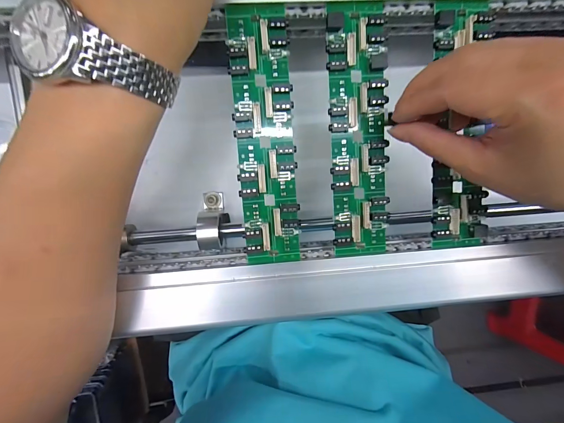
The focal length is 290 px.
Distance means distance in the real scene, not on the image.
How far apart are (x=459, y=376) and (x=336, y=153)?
1.254m

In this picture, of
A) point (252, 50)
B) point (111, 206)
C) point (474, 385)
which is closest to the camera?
point (111, 206)

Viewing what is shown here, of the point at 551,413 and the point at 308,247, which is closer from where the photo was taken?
the point at 308,247

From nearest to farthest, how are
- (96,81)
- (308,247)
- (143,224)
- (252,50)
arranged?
(96,81) → (252,50) → (308,247) → (143,224)

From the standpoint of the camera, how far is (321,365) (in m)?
0.318

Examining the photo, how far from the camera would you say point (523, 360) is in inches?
41.36

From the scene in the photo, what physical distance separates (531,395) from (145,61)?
5.374 feet

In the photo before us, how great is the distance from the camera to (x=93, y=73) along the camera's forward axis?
0.133m

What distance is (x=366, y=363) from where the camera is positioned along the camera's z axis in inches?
12.54

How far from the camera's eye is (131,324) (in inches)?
8.73

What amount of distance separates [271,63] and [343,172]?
0.311 ft

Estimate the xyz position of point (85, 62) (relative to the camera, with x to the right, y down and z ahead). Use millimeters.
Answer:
(-87, -67, 130)

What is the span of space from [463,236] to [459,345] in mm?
1111

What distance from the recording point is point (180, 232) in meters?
0.326

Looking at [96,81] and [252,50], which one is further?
[252,50]

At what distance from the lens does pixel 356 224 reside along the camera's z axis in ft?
0.743

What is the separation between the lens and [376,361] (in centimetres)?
31.9

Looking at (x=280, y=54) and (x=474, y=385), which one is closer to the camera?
(x=280, y=54)

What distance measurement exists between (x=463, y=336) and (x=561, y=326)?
409mm

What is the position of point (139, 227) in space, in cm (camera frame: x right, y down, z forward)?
(-14.7, 1.7, 30.2)

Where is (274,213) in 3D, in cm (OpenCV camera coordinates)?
(-0.6, 0.1, 22.2)

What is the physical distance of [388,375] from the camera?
0.307 m

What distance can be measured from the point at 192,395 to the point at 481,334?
113.3 cm
